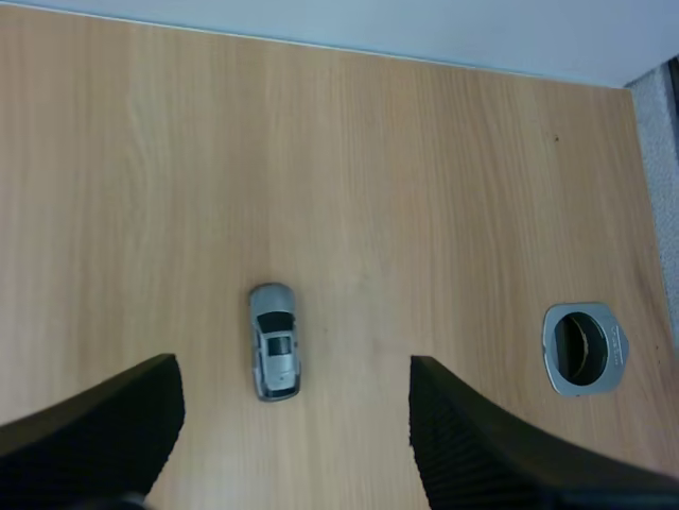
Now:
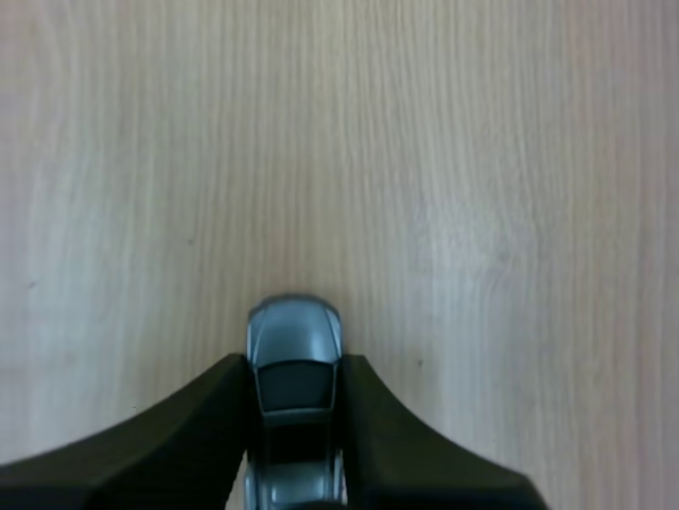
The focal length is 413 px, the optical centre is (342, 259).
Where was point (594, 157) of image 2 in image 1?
[406, 227]
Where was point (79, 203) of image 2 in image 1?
[150, 255]
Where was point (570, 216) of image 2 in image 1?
[396, 256]
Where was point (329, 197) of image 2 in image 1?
[278, 249]
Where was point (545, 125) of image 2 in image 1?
[382, 212]
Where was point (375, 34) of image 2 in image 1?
[297, 170]
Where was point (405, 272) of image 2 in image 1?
[317, 286]
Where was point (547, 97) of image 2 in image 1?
[382, 199]
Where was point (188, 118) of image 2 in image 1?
[206, 212]
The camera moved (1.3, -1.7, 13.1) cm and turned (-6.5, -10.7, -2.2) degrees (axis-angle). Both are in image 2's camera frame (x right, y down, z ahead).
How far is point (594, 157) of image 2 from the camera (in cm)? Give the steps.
Same point in image 1: (406, 227)
Lens distortion: small
Corrected for the turn = (406, 227) rotated by (6.5, 10.7, 2.2) degrees = (492, 181)
Parallax in x = 492 - 594 = -102 px
Pixels from centre = 492 - 342 = 150 px
Depth = (focal length * move right - pixels from centre * move ahead) / parallax = (413 * 1.3 - 150 * 13.1) / (-102) = (536.9 - 1965) / (-102) = -1428.1 / (-102) = 14.0 cm
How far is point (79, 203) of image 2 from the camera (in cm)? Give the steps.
Same point in image 1: (150, 255)
Lens distortion: small
Corrected for the turn = (150, 255) rotated by (6.5, 10.7, 2.2) degrees = (237, 204)
Parallax in x = 237 - 79 = 158 px
Pixels from centre = 237 - 342 = -105 px
Depth = (focal length * move right - pixels from centre * move ahead) / parallax = (413 * 1.3 - (-105) * 13.1) / 158 = (536.9 - (-1375.5)) / 158 = 1912.4 / 158 = 12.1 cm
